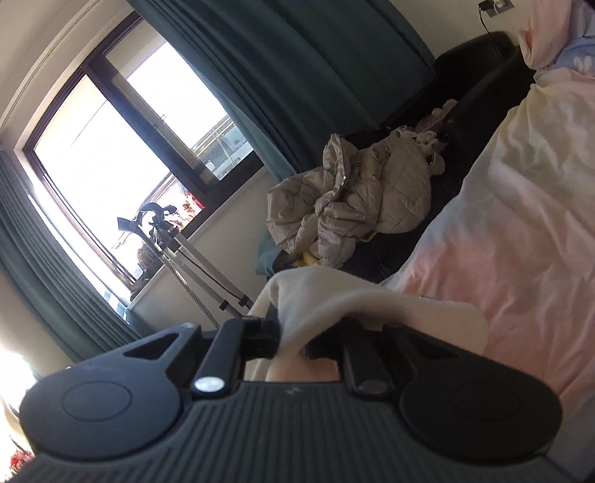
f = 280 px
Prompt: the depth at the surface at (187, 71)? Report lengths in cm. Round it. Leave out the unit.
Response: 131

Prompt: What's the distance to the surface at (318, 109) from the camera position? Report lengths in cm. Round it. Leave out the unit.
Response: 125

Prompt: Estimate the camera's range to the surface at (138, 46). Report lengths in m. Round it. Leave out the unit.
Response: 1.22

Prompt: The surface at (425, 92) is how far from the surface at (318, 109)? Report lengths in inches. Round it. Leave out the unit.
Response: 26

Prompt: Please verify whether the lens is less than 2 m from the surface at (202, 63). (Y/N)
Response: Y.

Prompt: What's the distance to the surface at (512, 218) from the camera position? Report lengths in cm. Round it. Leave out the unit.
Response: 28

